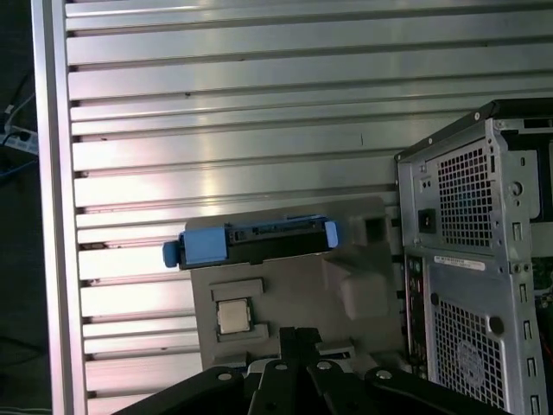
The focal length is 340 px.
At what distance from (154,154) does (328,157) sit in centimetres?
19.4

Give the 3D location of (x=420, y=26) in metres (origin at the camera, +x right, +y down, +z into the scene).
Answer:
(0.169, -0.214, 0.393)

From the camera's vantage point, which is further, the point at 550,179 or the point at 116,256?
the point at 116,256

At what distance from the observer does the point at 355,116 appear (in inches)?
15.21

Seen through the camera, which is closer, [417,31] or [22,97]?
[417,31]

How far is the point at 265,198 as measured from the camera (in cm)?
38.0

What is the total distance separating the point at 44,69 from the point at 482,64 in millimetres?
498

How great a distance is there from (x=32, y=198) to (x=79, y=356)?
1056mm

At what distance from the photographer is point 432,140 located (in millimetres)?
295

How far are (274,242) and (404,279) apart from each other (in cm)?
21.2

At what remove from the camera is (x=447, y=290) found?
0.284m

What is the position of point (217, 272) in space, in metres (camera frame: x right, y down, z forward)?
(-0.061, 0.065, 0.366)

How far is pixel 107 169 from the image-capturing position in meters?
0.380

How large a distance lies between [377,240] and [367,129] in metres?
0.129

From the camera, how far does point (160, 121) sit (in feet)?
1.255

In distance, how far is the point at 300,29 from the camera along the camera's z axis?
0.390 m

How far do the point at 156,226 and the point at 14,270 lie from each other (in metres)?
1.122

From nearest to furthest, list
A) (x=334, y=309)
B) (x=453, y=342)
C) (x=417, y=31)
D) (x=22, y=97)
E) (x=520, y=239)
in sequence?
(x=520, y=239) → (x=453, y=342) → (x=334, y=309) → (x=417, y=31) → (x=22, y=97)

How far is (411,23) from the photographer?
0.393 meters

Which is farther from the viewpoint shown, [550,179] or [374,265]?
[374,265]

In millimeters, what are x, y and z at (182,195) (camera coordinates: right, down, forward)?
(-101, -17, 379)

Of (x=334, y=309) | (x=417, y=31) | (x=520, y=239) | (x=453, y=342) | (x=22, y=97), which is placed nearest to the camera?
(x=520, y=239)

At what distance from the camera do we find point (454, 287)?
27.1 centimetres
